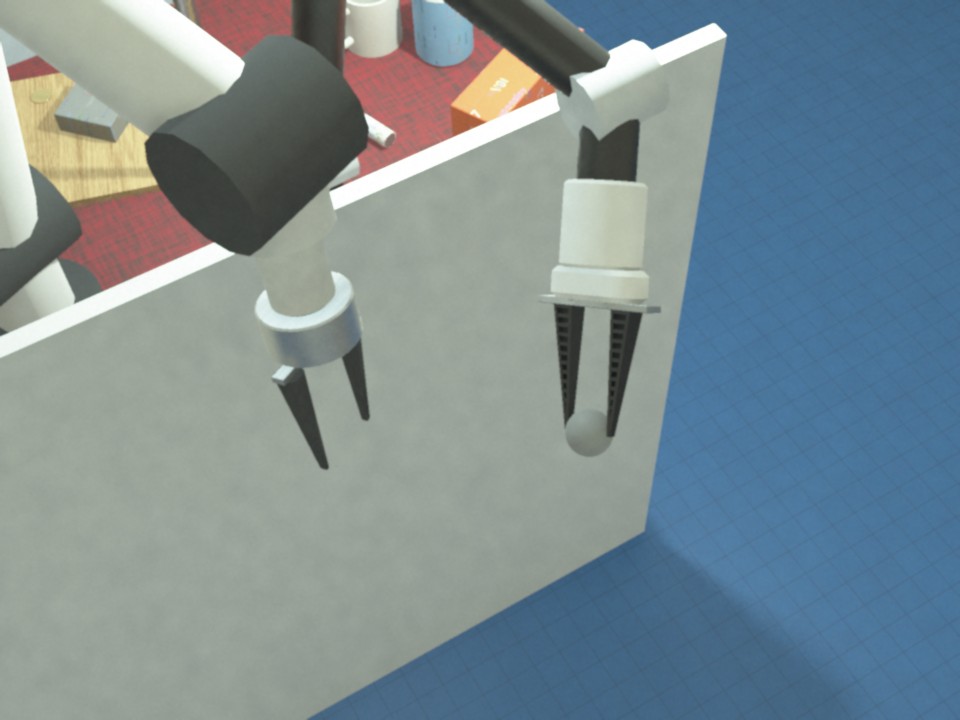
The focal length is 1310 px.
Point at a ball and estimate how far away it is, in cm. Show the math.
Location: (588, 433)
Opposite edges: (581, 410), (594, 455)
Size in the image = sqrt((594 - 581)**2 + (455 - 410)**2) = 47 px
Physical size ~ 3.8 cm
Depth = focal length * physical size / size in the image = 1310 * 3.8 / 47 = 105.9 cm
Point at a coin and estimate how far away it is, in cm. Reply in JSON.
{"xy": [41, 96], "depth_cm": 164.1}
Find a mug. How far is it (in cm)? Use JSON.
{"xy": [373, 27], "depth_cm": 164.4}
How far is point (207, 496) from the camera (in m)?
1.38
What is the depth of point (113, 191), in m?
1.55
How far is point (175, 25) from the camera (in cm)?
90.8
